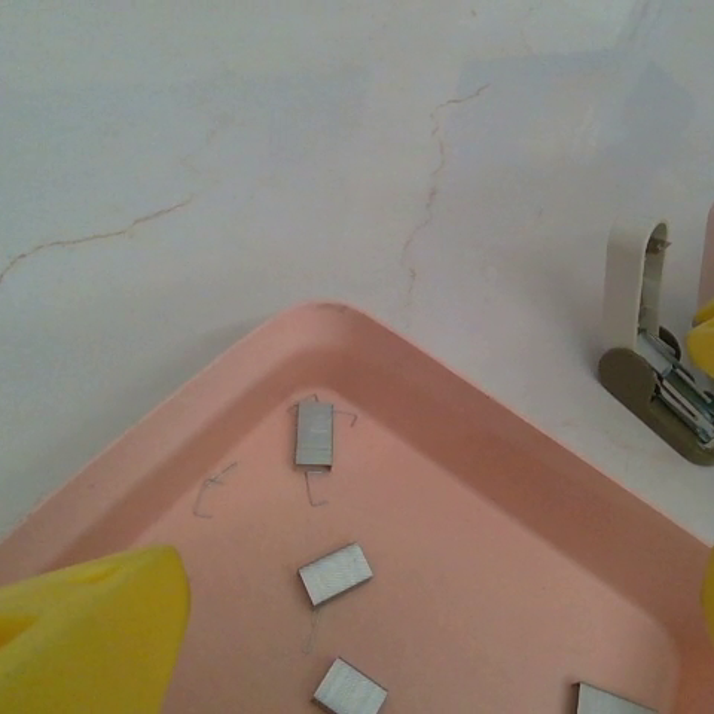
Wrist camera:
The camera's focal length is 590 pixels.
Is the shallow salmon-pink rectangular tray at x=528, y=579 on the gripper's line, within 5 cm? Reply YES or NO. Answer: NO
What's the approach distance from the fingertips to the shallow salmon-pink rectangular tray? Answer in a sentence. Answer: Along the tool axis, the shallow salmon-pink rectangular tray sits beyond the tool tip by 7.7 cm.
